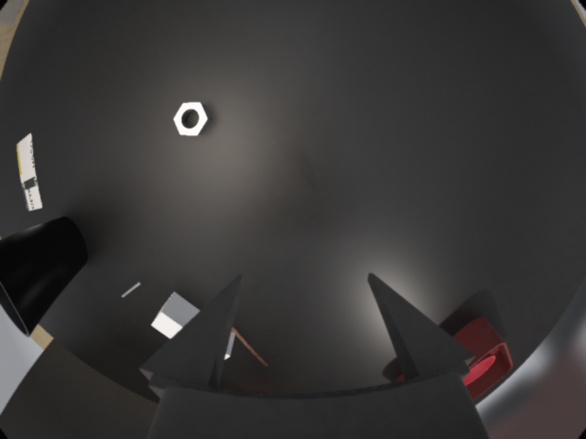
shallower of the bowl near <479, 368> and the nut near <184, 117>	nut
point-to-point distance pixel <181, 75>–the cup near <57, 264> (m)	0.180
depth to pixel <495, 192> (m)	0.141
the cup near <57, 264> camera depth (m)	0.108
